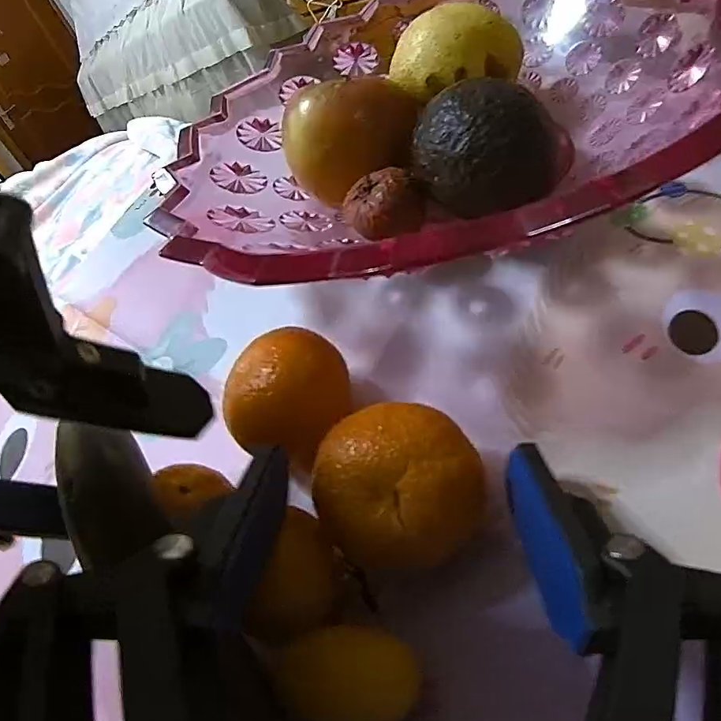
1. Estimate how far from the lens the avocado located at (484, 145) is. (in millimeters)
~154 millimeters
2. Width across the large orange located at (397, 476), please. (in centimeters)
~4.2 centimeters
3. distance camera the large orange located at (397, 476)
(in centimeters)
~10.7 centimeters
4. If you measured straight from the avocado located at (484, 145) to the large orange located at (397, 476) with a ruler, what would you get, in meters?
~0.110 meters
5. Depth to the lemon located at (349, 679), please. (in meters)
~0.090 meters
